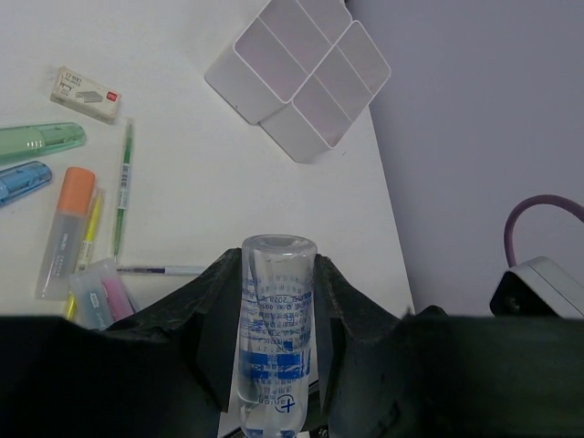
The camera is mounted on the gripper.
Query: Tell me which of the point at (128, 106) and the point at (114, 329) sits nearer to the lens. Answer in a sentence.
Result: That's the point at (114, 329).
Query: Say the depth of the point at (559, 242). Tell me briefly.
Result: Maybe 565 mm.
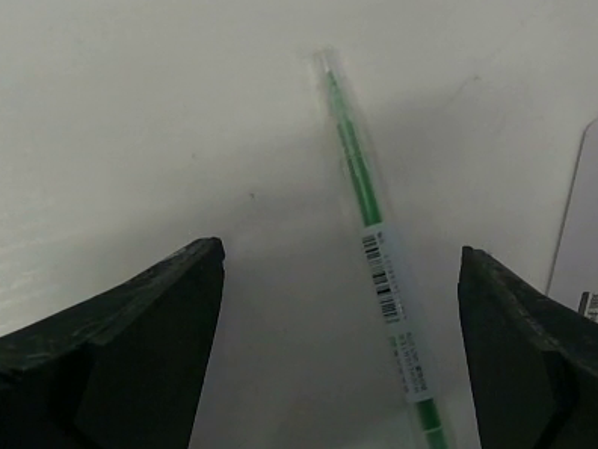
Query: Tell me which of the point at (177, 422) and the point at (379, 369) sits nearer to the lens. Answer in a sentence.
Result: That's the point at (177, 422).
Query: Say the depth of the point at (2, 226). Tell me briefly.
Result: Maybe 150 mm.
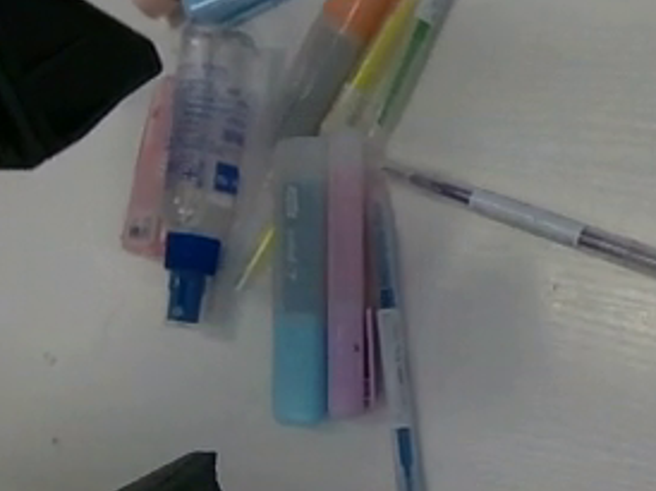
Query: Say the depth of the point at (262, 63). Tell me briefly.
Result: Maybe 444 mm.
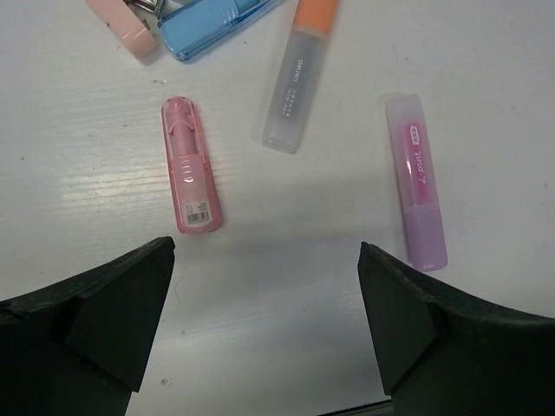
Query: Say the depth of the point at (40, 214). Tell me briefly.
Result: Maybe 208 mm.
